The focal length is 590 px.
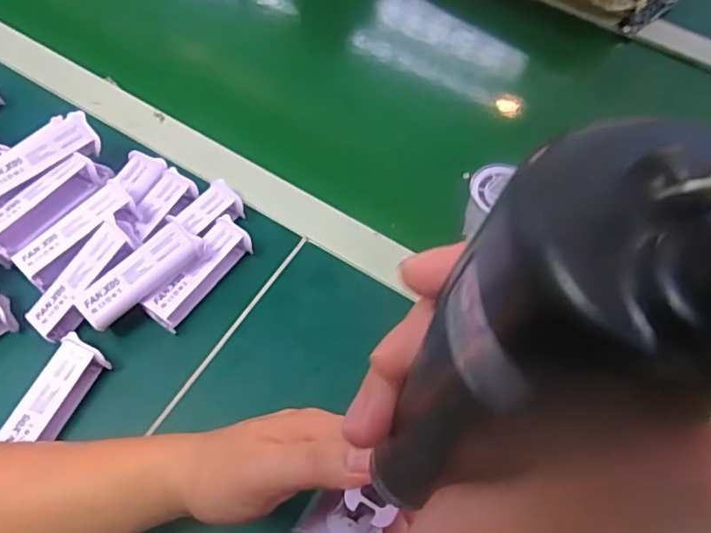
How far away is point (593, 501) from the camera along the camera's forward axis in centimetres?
11.9

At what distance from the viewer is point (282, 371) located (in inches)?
18.28

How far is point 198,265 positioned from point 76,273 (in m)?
0.092

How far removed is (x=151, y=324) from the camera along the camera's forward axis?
468mm

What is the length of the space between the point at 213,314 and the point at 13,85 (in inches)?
13.20

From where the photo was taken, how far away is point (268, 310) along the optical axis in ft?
1.592

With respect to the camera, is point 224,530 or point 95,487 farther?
point 224,530

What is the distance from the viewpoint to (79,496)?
32.3 centimetres

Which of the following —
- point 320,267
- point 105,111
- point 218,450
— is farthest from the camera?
point 105,111

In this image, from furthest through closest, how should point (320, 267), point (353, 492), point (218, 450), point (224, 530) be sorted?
point (320, 267), point (224, 530), point (218, 450), point (353, 492)

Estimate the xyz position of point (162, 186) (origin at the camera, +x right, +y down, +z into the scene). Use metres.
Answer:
(-0.168, -0.069, 0.504)

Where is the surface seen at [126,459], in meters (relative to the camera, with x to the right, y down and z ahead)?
(-0.131, 0.110, 0.331)

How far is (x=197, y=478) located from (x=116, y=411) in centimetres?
15.5

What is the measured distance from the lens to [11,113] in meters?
0.566

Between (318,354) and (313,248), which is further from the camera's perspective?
(313,248)

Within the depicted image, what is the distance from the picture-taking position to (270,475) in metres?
0.287

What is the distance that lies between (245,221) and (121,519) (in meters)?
0.273

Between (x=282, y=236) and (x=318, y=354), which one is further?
(x=282, y=236)

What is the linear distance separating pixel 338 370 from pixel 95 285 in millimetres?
196

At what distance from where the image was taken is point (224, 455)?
30.8 centimetres

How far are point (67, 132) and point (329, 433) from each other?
0.346 meters

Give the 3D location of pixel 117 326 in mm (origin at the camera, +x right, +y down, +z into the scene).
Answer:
(-190, 48, 461)

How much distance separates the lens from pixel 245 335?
47.5 centimetres
